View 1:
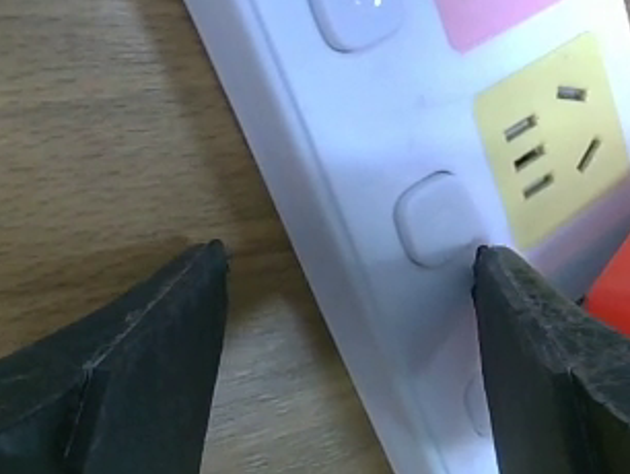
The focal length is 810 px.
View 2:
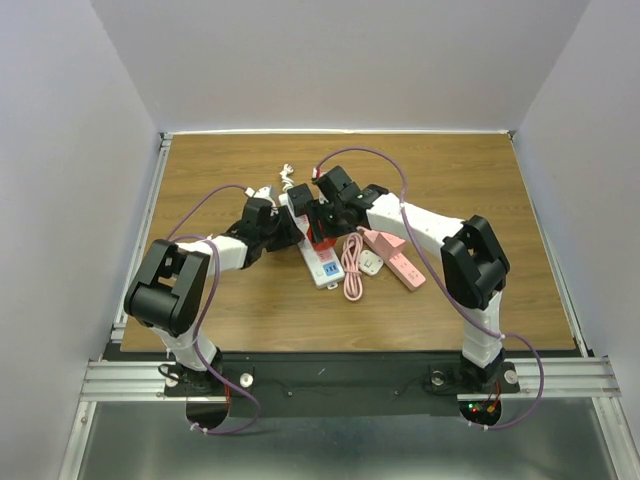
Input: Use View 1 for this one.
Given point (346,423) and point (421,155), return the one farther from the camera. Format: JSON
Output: {"estimate": "point (346,423)"}
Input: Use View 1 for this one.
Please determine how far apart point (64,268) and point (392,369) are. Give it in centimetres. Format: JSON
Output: {"estimate_cm": 6.1}
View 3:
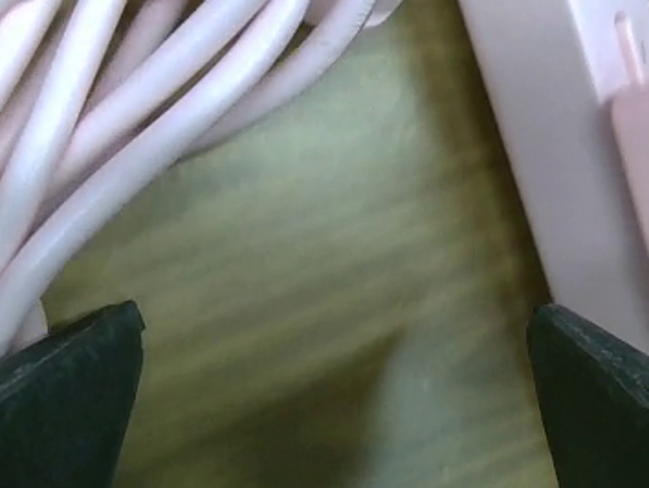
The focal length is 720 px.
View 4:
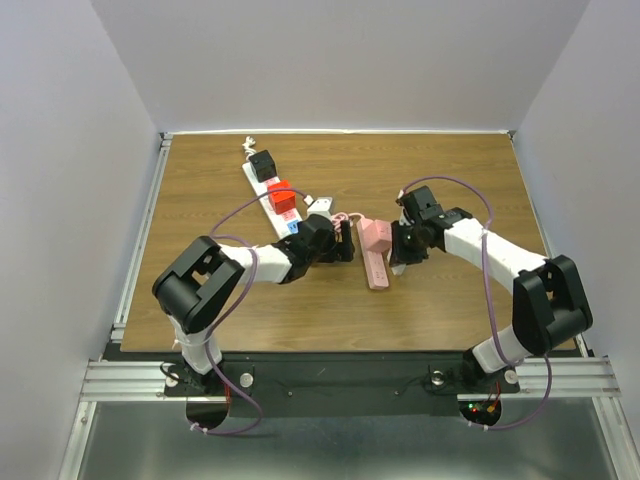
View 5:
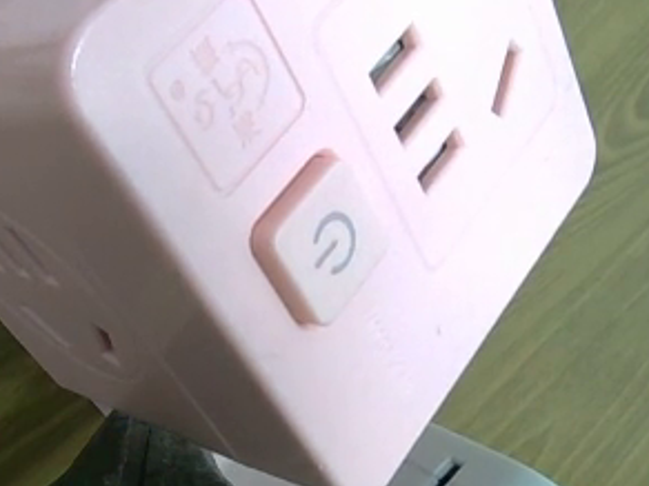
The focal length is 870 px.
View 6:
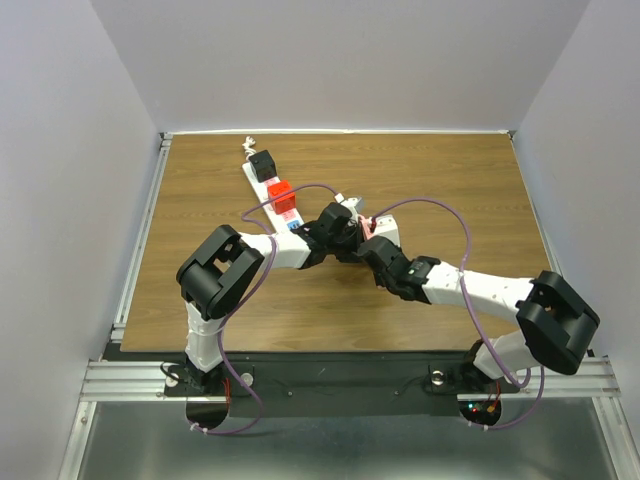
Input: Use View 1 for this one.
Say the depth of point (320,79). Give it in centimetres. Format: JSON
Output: {"estimate_cm": 12.8}
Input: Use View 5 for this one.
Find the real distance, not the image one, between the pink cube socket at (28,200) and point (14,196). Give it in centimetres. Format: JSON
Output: {"estimate_cm": 0.2}
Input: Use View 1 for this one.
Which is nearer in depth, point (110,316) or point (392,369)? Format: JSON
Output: {"estimate": "point (110,316)"}
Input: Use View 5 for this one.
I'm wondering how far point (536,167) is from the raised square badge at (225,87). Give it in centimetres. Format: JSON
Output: {"estimate_cm": 4.9}
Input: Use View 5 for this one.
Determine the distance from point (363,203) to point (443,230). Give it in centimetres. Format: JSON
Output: {"estimate_cm": 1.4}
